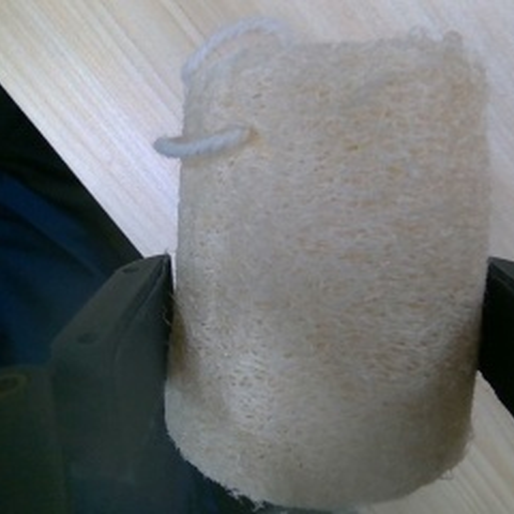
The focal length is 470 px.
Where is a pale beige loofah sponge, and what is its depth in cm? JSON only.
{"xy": [324, 247], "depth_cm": 7.1}
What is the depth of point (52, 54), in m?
0.196
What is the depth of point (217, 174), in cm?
7.3
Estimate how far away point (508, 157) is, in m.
0.157
